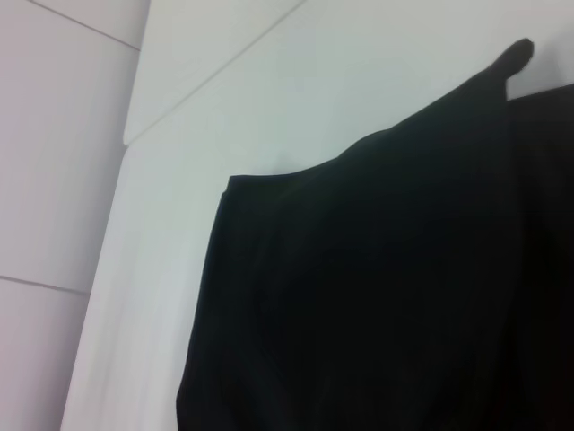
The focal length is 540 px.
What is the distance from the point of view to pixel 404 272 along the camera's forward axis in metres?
0.263

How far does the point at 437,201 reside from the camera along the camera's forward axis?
0.255m

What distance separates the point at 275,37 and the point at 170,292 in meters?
0.251

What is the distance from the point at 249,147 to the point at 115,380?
29.9 cm

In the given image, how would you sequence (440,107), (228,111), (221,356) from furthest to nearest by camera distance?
(228,111), (221,356), (440,107)

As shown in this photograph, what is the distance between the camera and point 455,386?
0.739 ft

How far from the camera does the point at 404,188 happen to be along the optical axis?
272 mm

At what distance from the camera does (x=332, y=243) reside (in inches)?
11.95

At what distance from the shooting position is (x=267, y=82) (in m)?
0.458

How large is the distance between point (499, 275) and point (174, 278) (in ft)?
1.159

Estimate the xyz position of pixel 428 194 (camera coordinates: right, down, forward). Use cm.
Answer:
(6.5, -1.1, 26.1)

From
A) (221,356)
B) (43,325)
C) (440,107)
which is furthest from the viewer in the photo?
(43,325)

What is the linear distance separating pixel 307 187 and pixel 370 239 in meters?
0.075

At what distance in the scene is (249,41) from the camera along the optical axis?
1.674 ft

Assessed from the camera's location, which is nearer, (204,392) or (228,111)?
(204,392)

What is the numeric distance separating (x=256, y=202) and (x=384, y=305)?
156mm

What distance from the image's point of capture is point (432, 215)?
25.6cm

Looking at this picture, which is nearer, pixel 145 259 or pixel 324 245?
pixel 324 245

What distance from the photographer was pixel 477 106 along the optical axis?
0.251 metres

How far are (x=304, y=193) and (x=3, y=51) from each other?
0.621 meters

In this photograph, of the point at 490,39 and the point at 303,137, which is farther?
the point at 303,137

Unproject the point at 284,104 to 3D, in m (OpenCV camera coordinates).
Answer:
(-0.006, -0.088, 0.424)

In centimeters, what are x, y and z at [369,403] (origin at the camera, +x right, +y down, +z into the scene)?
(3.7, 9.0, 26.2)
